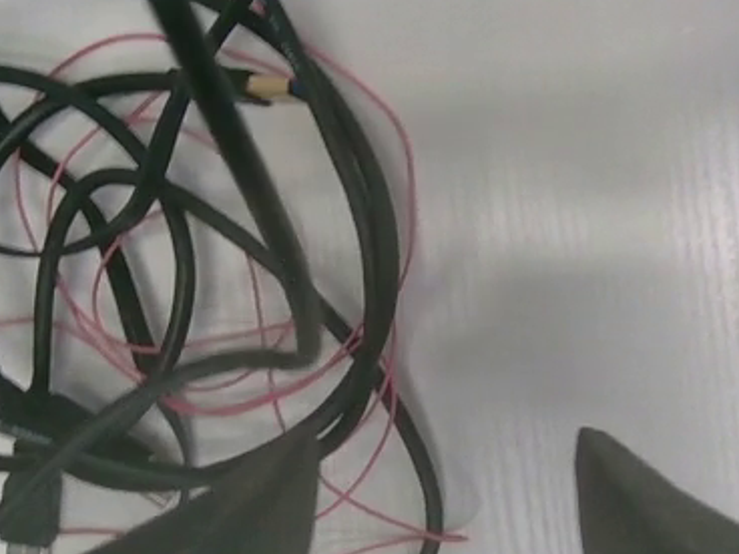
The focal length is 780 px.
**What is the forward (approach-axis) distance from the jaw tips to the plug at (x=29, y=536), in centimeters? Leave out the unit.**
3.3

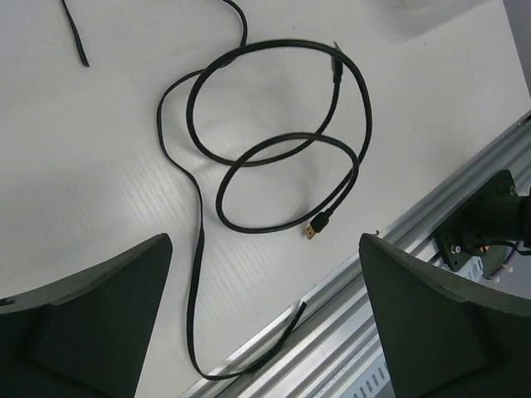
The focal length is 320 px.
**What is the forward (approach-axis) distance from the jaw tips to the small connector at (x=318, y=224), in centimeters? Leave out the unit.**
12.4

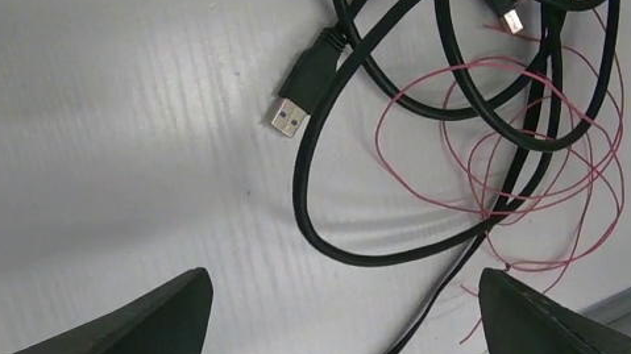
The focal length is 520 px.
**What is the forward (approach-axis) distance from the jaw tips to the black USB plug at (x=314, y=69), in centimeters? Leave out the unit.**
10.4

